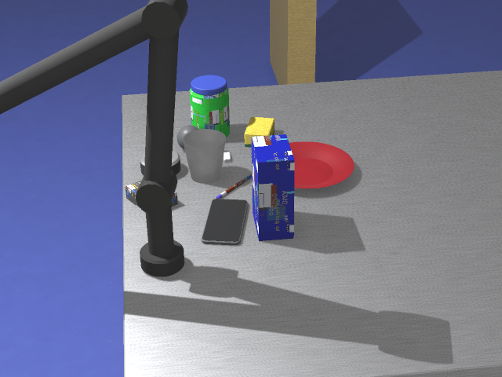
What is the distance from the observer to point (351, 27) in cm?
463.3

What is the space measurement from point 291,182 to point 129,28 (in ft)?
1.431

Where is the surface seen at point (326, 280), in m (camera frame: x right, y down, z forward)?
(0.134, 0.163, 1.632)

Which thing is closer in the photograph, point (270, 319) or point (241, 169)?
point (270, 319)

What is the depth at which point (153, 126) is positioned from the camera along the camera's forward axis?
1.509 metres

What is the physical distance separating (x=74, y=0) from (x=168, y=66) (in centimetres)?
378.7

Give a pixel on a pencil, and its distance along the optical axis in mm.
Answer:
[234, 187], 1902 mm

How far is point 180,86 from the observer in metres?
4.055

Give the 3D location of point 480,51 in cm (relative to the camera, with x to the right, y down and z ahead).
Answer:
(107.9, -64.4, 434.5)

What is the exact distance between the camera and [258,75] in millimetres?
4143

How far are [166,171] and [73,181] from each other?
6.135 ft

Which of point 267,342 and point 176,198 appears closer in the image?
point 267,342

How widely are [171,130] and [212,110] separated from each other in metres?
0.522

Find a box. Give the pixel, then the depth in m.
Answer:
(273,187), 1.684 m

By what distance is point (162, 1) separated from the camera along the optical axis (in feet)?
4.561

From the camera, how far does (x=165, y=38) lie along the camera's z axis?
4.646ft

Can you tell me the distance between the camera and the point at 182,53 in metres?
4.385

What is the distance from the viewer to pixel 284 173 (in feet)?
5.488

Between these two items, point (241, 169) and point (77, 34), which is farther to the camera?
point (77, 34)
